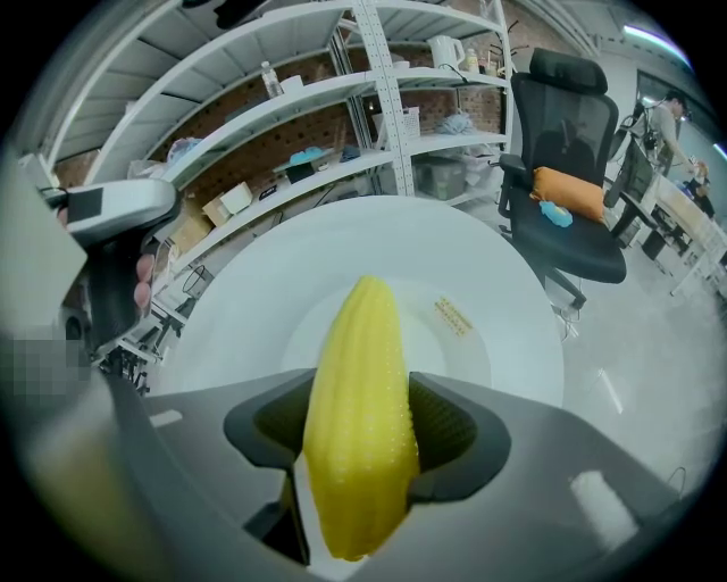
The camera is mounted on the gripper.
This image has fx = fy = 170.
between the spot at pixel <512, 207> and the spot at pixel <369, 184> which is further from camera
The spot at pixel <369, 184> is the more distant one.
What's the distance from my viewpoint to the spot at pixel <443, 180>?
The camera is 969 millimetres from the spot at pixel <443, 180>.
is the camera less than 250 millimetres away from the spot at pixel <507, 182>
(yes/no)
no
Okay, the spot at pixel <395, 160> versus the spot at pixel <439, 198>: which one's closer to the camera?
The spot at pixel <395, 160>.
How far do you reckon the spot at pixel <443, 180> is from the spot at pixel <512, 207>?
Approximately 594 millimetres.
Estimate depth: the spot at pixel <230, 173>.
The depth is 966 millimetres.
